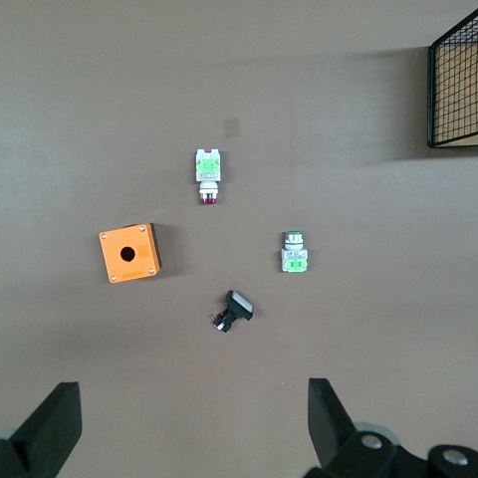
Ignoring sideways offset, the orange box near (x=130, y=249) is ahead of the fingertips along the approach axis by 41 cm.
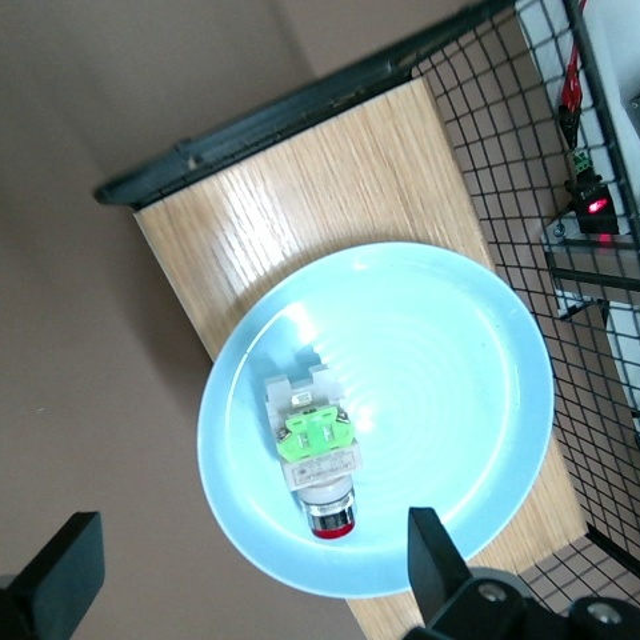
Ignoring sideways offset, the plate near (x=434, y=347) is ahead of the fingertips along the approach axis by 11 cm.
